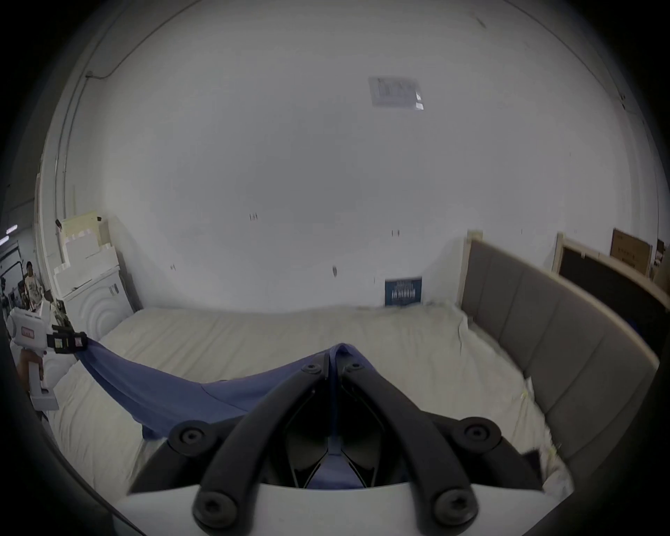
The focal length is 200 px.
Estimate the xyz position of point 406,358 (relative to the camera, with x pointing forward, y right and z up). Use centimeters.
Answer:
(54.6, 21.9, -27.8)

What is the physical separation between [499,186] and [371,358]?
0.949 meters

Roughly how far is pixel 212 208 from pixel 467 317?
122.3cm

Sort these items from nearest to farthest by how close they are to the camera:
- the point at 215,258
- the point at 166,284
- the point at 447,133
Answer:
the point at 447,133 → the point at 215,258 → the point at 166,284

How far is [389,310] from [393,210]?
0.427 metres

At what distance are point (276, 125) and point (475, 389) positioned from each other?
45.25 inches

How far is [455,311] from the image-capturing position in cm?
70.9

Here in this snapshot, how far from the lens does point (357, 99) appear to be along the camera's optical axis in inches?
24.45

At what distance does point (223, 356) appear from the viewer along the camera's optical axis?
614 mm

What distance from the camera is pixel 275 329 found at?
780mm

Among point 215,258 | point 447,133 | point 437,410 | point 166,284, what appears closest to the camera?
point 437,410

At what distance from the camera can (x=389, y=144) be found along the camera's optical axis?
682 millimetres

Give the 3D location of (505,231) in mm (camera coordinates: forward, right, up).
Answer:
(743, 854, 186)

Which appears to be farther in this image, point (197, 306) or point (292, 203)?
point (197, 306)

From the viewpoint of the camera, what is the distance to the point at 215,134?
68.7cm

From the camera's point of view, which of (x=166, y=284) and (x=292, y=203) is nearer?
(x=292, y=203)

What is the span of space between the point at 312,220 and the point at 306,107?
0.500 m

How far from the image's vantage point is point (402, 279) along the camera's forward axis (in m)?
0.871

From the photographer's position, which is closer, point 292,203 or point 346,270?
point 292,203

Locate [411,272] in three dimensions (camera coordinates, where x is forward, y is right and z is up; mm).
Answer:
(857, 343, -15)

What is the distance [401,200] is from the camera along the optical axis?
757 millimetres

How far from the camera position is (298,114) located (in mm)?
657

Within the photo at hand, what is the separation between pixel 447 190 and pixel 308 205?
23.50 inches
